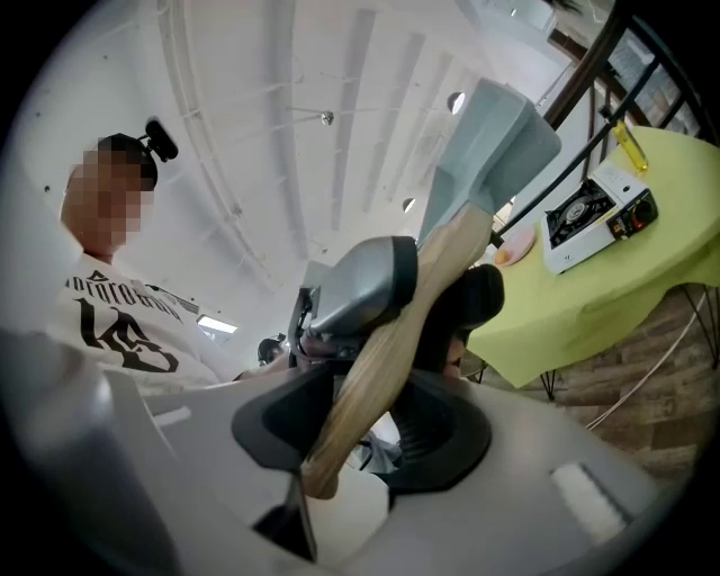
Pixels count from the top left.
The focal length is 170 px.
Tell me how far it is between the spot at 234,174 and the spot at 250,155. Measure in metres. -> roughly 0.36 metres
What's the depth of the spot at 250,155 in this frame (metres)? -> roughly 1.84 metres
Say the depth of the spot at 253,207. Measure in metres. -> roughly 2.50 metres
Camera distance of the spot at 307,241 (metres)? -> roughly 4.44 metres
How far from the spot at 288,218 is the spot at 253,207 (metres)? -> roughly 0.96 metres
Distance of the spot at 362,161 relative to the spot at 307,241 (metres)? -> roughly 2.61 metres
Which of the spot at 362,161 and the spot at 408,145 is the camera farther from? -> the spot at 408,145
